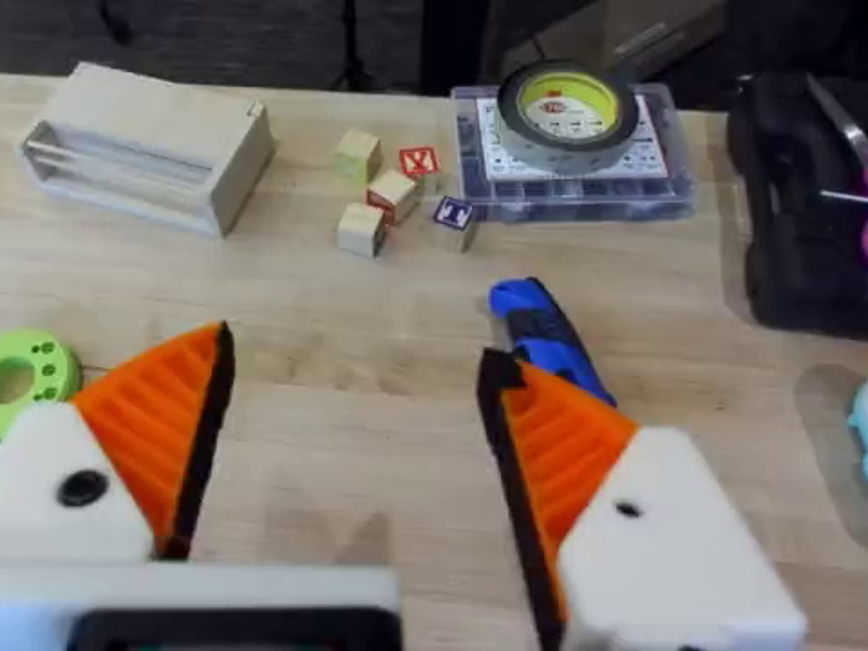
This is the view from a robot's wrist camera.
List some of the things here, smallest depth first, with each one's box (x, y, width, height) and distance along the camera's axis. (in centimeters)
blue utility knife: [488, 277, 127, 130]; 46.4 cm
small wooden block: [336, 203, 53, 56]; 52.3 cm
small wooden block: [432, 197, 45, 54]; 52.4 cm
clear plastic organizer box: [452, 83, 244, 139]; 52.9 cm
small wooden block: [367, 170, 54, 54]; 54.0 cm
white wooden box: [20, 63, 253, 174]; 55.1 cm
small wooden block: [400, 146, 41, 47]; 55.6 cm
small wooden block: [333, 128, 49, 58]; 56.3 cm
roll of tape: [497, 61, 143, 114]; 57.2 cm

